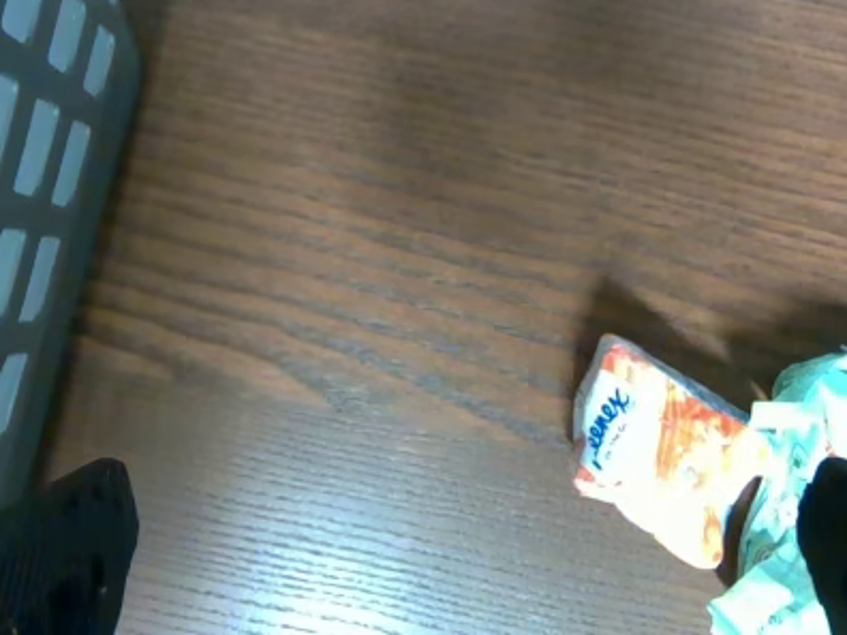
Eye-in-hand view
A grasp on the snack at column 670, row 452 requires a jaw opening of about 0.057 meters.
The distance between the lens and the snack at column 670, row 452 is 0.215 meters.
